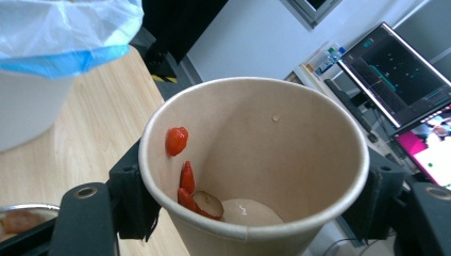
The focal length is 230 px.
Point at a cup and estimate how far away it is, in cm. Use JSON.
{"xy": [255, 164], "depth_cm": 13.6}
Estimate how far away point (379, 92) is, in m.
1.482
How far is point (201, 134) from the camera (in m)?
0.114
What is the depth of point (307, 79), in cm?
133.8
